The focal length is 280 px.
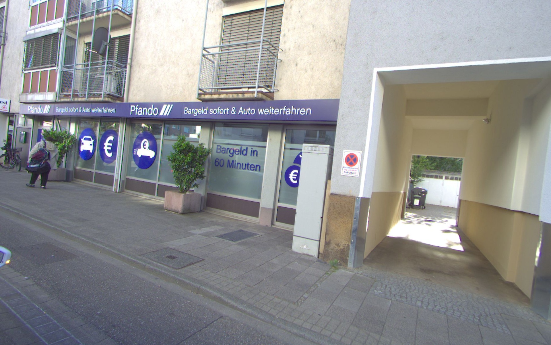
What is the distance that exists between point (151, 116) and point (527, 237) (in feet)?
29.8

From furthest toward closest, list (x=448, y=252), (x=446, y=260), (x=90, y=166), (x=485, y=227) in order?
(x=90, y=166)
(x=485, y=227)
(x=448, y=252)
(x=446, y=260)

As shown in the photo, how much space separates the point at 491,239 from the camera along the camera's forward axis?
255 inches

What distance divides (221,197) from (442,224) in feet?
34.8

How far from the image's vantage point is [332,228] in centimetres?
471

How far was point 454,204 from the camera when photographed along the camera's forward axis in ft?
83.7

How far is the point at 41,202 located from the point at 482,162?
1200 cm

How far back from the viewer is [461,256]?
6486 mm

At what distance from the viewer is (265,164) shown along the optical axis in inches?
277

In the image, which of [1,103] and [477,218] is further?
[1,103]

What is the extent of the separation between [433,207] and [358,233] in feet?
70.6

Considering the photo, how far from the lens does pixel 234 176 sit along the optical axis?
763 centimetres

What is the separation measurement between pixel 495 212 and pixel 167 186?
28.4 ft

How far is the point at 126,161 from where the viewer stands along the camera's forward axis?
9.69m

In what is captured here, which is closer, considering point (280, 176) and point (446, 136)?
point (280, 176)

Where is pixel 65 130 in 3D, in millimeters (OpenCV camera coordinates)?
(-7923, -1810, 10641)

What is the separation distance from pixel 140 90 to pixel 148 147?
1.85m

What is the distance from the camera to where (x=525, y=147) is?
4860mm

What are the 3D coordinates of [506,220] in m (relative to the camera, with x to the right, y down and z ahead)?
(4.45, 0.76, 5.50)

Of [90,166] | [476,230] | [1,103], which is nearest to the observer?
[476,230]

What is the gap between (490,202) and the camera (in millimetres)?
6632

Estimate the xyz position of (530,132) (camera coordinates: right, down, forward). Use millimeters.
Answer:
(4331, -781, 4828)

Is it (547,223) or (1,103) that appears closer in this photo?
(547,223)
